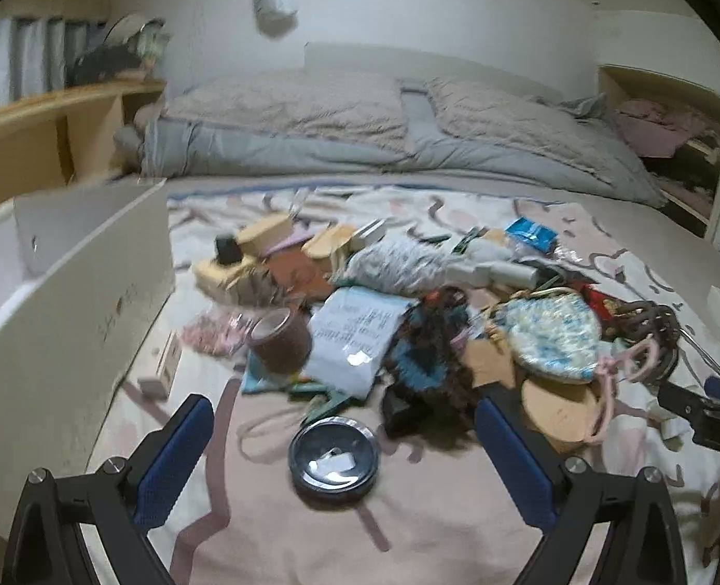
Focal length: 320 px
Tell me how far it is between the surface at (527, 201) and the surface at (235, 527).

~25.5 inches.

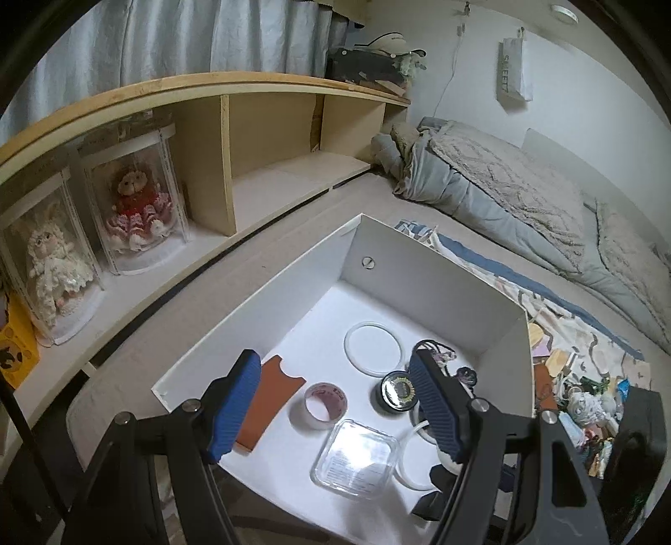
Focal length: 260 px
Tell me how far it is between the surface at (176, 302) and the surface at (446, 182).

~28.9 inches.

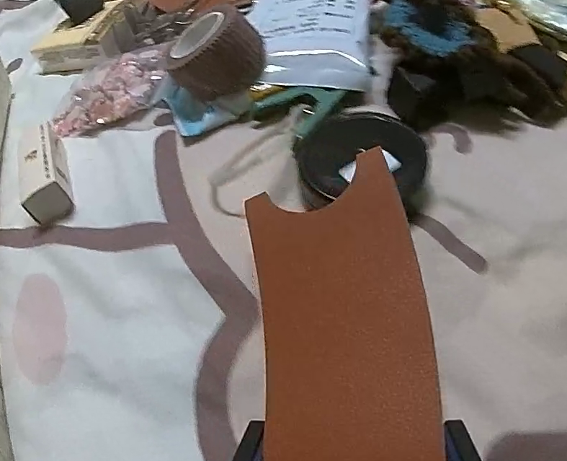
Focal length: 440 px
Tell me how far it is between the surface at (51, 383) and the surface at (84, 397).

~0.6 inches.

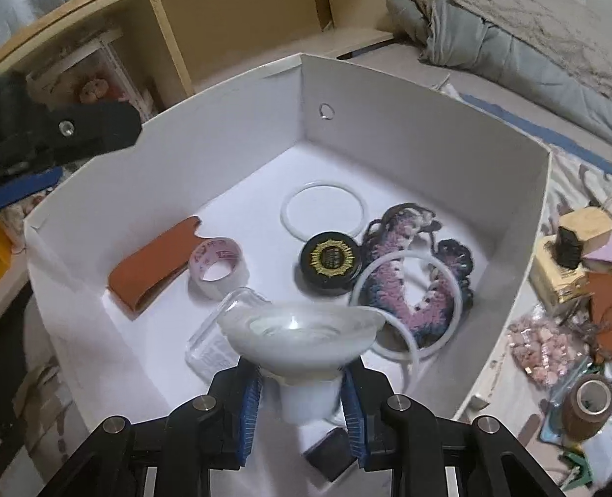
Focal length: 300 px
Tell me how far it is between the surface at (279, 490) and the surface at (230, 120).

~11.8 inches.

